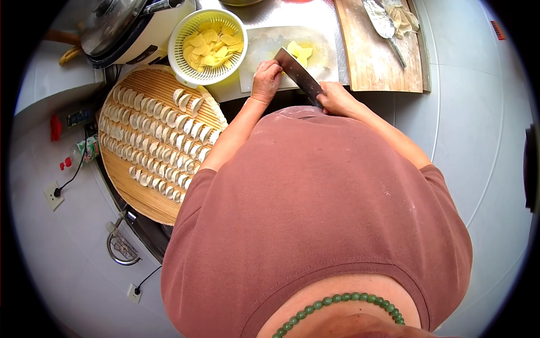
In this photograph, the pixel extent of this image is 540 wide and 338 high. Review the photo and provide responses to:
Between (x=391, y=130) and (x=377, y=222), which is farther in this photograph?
(x=391, y=130)

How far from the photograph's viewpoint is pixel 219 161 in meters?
0.33

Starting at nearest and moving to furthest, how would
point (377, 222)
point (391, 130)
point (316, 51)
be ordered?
point (377, 222) < point (391, 130) < point (316, 51)

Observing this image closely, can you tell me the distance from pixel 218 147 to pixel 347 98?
11.64 inches

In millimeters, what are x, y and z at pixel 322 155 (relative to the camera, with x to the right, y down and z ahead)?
(56, -15, 195)

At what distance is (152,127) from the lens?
43.4 centimetres

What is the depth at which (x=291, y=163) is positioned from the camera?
0.20m

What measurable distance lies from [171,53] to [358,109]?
0.48 metres

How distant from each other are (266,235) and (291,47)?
0.47m

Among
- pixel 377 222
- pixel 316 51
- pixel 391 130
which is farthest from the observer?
pixel 316 51

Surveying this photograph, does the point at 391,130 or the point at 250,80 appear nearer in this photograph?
the point at 391,130

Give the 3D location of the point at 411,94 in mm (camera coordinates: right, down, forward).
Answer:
(624, -335, 545)

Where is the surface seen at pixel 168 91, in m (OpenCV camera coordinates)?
(-0.311, -0.227, 0.405)

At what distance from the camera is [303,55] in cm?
40.7

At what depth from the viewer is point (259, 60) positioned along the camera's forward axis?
0.42 meters

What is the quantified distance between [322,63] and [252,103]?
24.2cm

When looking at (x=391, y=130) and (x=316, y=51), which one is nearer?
(x=391, y=130)

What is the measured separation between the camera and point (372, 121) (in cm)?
30.6

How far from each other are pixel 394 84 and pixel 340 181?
52.8 cm

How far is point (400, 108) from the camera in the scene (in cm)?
64.8

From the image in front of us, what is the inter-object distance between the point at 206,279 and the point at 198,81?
1.453ft

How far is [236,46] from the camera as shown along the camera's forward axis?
0.38 metres

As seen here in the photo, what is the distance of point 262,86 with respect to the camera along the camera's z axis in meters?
0.39
